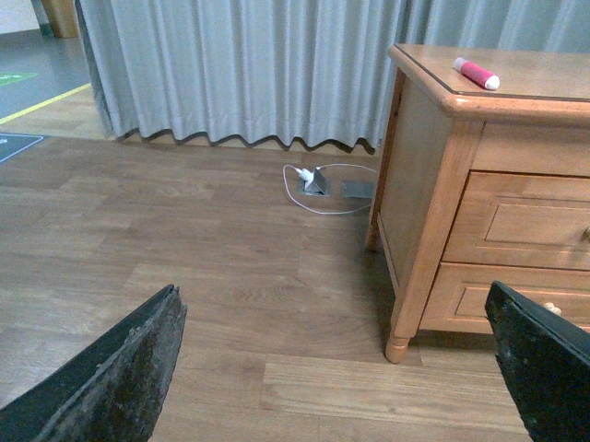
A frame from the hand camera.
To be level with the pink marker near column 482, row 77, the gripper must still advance 38 cm.
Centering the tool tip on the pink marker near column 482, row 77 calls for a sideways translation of 21 cm right.
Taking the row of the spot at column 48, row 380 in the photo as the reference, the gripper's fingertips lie above it.
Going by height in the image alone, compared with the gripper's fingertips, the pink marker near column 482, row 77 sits higher.
